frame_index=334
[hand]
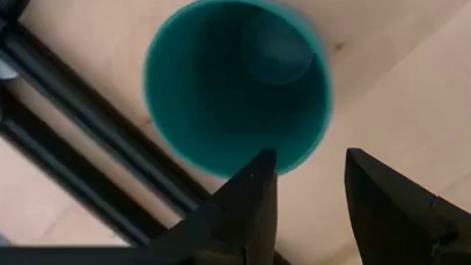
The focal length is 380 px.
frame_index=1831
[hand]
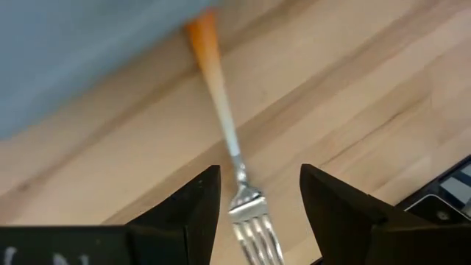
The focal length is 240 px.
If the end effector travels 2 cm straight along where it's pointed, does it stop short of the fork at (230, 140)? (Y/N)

Y

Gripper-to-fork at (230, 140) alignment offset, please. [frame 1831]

left 1.5 cm / up 0.4 cm

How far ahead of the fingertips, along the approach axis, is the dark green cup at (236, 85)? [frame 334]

12.0 cm

